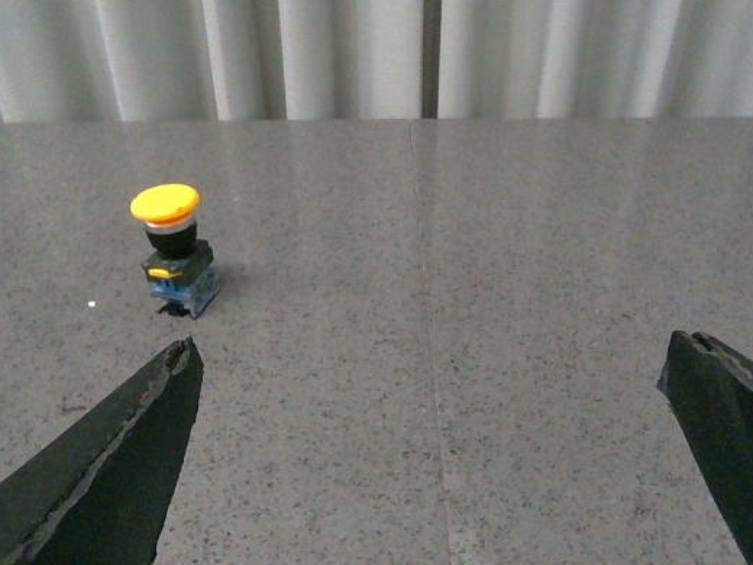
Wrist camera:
Q: how far sideways is the yellow button at <164, 203> from the tool tip
I need it in inches.
A: 5.0 in to the left
Q: Going 4 in along the direction the fingers point: short of the yellow button at <164, 203> still? (Y/N)
A: Y
